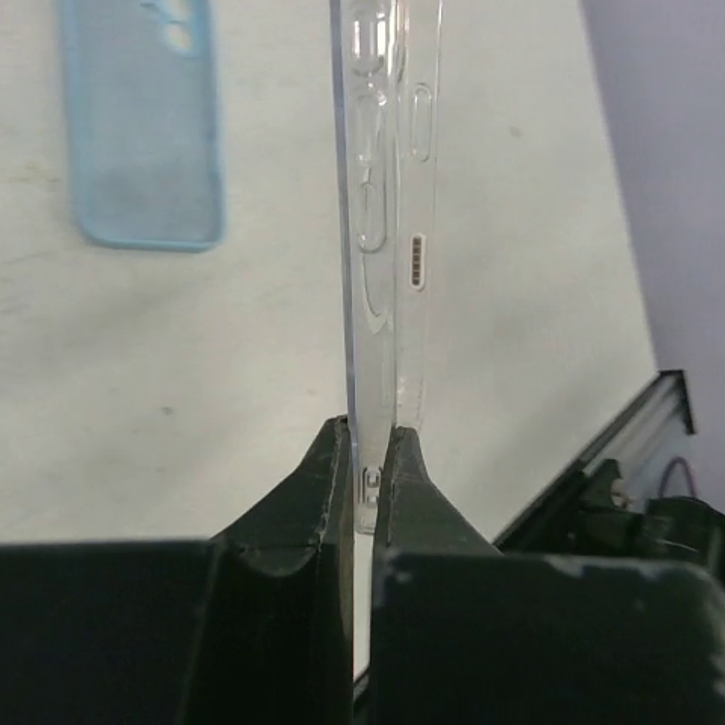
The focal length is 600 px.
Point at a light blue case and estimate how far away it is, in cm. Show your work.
Position in the image: (141, 74)
Edge pixels: (70, 129), (218, 119)
Size in the image = sqrt((218 - 70)^2 + (129 - 119)^2) = 148 px
Physical size: about 7.9 cm
Distance = focal length * physical size / size in the image = 600 * 7.9 / 148 = 32.0 cm
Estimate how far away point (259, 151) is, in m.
0.356
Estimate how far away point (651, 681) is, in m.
0.030
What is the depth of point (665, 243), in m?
0.712
